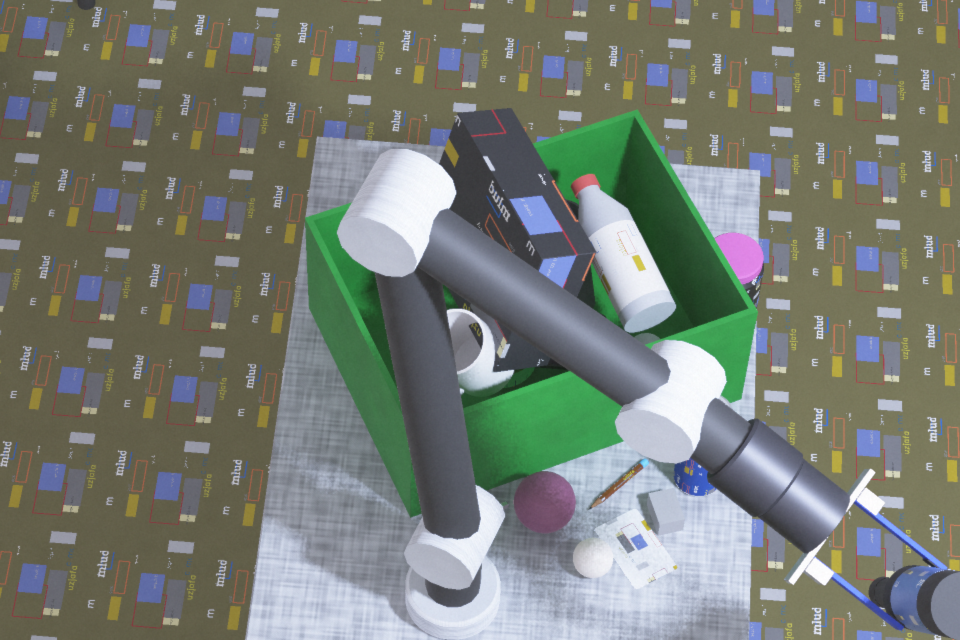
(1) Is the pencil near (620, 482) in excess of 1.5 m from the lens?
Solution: Yes
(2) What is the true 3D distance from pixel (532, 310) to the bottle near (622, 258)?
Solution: Roughly 0.55 m
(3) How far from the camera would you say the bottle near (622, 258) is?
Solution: Roughly 2.95 m
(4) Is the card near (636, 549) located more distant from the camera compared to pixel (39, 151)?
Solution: No
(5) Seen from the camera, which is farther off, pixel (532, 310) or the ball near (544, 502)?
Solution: The ball near (544, 502)
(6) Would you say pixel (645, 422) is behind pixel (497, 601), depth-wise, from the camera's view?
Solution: No
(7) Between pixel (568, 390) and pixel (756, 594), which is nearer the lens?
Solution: Pixel (568, 390)
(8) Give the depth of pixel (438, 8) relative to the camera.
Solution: Roughly 4.32 m
